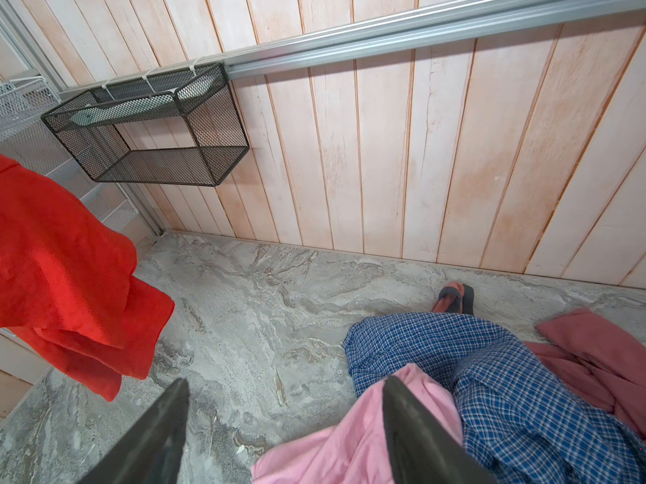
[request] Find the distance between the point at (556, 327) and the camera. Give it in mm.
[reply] 439 mm
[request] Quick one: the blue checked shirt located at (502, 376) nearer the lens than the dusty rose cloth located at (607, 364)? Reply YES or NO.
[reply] YES
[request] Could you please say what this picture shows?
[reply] It shows several pieces of fabric in red, pink, blue check and dusty rose in front of a wood-panelled wall, with a black mesh basket hanging from a metal rail.
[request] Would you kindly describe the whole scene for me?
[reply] The view looks onto a grey marbled floor beside a wall of pale, wood-look panels, with a metal rail running along it and a black mesh basket hanging at the upper left. A red cloth hangs at the left, while pink, blue checked and dusty rose fabrics are gathered at the lower right. Part of a person's foot in a dark sandal is visible behind the checked fabric, and two dark gripper fingers appear at the bottom edge.
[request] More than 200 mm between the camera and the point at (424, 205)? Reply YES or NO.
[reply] YES
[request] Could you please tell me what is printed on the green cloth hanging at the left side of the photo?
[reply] The cloth hanging at the left is actually red rather than green, and no print is visible on it.
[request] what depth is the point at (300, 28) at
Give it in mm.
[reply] 365 mm
